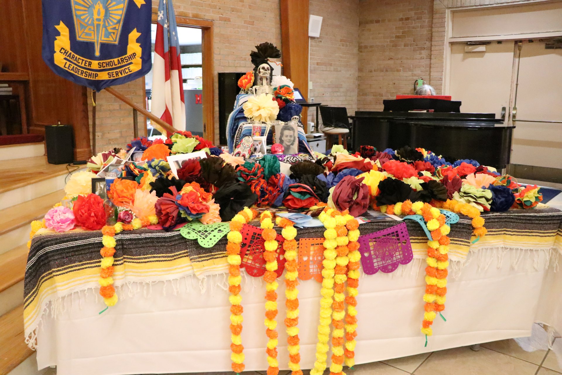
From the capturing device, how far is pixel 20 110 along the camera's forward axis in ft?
17.7

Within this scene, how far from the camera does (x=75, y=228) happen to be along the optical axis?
2.14 m

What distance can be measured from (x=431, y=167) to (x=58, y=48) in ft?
12.2

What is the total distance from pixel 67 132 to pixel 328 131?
4.18m

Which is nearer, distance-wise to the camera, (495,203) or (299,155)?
(495,203)

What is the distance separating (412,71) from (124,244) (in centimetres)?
817

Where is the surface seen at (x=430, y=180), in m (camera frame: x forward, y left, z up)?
(2.47, -0.81, 0.04)

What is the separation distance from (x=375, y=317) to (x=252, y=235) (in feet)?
2.58

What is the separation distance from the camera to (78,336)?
6.73ft

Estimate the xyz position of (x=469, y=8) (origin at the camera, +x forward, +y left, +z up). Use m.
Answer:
(8.33, -3.43, 3.25)

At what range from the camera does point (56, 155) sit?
186 inches

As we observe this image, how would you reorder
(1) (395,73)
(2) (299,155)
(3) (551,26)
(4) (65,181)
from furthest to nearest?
(1) (395,73) → (3) (551,26) → (4) (65,181) → (2) (299,155)

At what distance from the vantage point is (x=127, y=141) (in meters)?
5.79

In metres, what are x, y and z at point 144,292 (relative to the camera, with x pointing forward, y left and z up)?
(2.09, 0.63, -0.48)

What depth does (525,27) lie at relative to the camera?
26.0ft

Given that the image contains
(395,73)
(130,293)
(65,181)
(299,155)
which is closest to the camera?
(130,293)

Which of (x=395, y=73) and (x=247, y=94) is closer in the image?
(x=247, y=94)

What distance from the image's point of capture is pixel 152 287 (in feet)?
6.84

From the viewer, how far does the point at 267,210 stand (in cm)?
243

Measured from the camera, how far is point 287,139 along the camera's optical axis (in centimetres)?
326

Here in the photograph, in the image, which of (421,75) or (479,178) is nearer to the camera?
(479,178)

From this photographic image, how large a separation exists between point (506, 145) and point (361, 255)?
3.51 meters

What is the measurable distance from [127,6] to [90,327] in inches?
154
